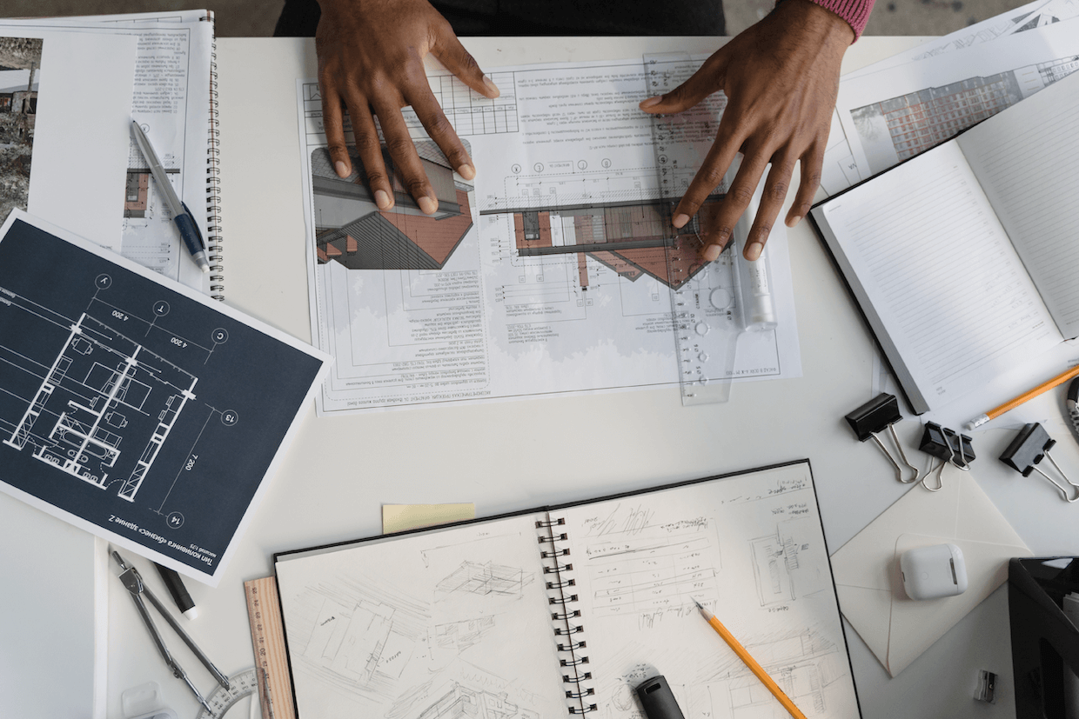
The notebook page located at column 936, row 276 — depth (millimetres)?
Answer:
I'd estimate 693mm.
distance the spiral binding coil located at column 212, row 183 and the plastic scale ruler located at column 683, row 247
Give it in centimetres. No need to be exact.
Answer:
Around 41cm.
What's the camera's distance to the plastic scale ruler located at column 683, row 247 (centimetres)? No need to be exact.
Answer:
Approximately 69cm.
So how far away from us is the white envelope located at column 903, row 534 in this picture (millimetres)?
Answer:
That's 683mm.
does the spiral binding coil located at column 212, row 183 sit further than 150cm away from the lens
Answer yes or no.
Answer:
No
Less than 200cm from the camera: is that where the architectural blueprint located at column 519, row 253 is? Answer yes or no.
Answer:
Yes
